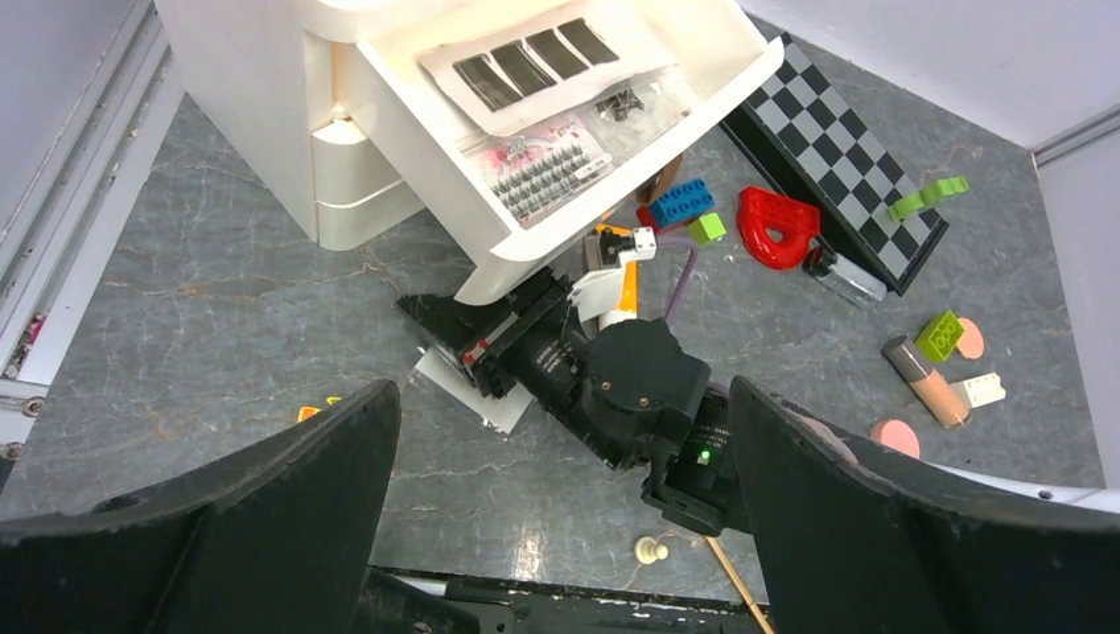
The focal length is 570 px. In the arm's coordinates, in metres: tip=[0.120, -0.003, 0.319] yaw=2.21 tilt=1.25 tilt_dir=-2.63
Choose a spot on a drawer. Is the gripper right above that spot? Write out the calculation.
Drawer: pixel (414, 124)
Spot straight below the gripper: (415, 475)
Gap right in the image ≈ -0.038 m
Gap up in the image ≈ 0.144 m
Image right, in the arm's axes = (cos(yaw), sin(yaw)) = (cos(2.21), sin(2.21)) = (-0.597, 0.803)
Image up, in the arm's axes = (-sin(yaw), cos(yaw)) = (-0.803, -0.597)
Move = gap right × image right + gap up × image up = -0.038 × (-0.597, 0.803) + 0.144 × (-0.803, -0.597) = (-0.093, -0.116) m
Goal = tip + move = (0.120, -0.003) + (-0.093, -0.116) = (0.027, -0.119) m
Length of the move = √((-0.093)² + (-0.116)²) = 0.149 m
Lined up (within 0.02 m)? 0.149 ≥ 0.02, so no
